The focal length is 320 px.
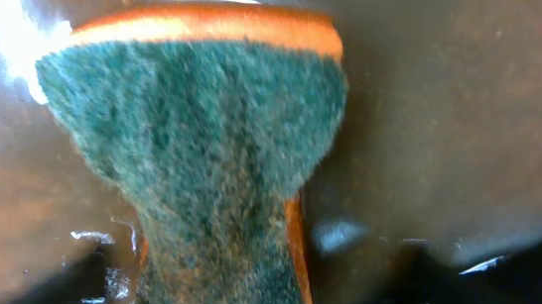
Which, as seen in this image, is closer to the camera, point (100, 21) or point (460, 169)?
point (100, 21)

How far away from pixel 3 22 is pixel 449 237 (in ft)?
0.44

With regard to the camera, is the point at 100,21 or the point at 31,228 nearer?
the point at 100,21

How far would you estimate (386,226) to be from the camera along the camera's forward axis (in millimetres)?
100

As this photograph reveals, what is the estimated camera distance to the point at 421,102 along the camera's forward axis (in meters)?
0.08

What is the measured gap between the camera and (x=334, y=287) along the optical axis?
0.11 m

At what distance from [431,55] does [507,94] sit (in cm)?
2.5

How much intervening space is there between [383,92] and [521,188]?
0.183ft

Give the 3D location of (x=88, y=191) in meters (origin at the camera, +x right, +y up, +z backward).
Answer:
(-0.051, -0.011, -0.088)

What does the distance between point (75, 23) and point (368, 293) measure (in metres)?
0.12

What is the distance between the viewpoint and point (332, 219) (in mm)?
97

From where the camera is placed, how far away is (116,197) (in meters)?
0.09

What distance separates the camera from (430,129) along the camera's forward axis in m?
0.09

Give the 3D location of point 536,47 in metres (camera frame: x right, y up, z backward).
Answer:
(0.066, 0.026, -0.081)

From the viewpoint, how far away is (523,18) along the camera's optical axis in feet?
0.25

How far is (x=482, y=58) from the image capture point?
81 mm

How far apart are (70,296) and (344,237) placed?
2.95 inches

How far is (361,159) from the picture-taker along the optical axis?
0.09 meters

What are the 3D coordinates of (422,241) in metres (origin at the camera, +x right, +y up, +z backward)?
(0.048, -0.028, -0.103)

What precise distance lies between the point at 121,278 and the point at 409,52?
10.5 cm
